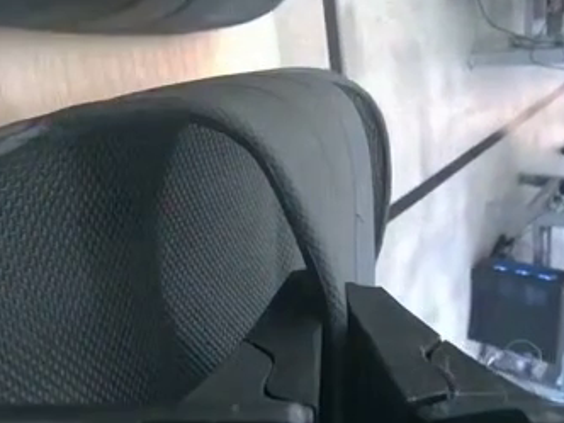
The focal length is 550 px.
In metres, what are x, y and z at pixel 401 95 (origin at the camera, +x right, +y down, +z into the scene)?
(0.480, -0.464, 2.204)

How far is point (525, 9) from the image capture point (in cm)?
266.3

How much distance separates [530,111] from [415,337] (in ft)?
12.49

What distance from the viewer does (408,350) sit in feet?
0.23

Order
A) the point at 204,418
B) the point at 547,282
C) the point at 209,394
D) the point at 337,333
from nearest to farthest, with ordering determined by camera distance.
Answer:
the point at 204,418 < the point at 209,394 < the point at 337,333 < the point at 547,282

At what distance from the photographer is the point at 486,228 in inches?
124.65

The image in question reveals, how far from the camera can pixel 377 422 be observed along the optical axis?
7.3 cm

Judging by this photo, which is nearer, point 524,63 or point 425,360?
point 425,360

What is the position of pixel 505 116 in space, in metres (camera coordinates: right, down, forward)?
(1.280, -0.546, 3.157)

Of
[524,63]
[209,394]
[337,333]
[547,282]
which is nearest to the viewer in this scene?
[209,394]

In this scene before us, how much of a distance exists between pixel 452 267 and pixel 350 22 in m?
1.50

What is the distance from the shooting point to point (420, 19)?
7.334 feet

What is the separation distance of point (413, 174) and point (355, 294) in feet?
7.73

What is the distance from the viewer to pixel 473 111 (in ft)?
9.13

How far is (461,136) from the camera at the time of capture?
2.72 m

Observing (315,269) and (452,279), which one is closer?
(315,269)

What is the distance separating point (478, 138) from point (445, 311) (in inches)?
36.23

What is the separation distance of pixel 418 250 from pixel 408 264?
10.0 cm

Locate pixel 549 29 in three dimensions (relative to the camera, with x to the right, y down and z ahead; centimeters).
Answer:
(127.5, -86.7, 260.7)

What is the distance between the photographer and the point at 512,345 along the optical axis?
305.5 cm

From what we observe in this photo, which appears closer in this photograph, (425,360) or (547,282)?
(425,360)

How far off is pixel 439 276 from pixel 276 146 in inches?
109.13

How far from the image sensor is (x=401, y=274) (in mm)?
2421
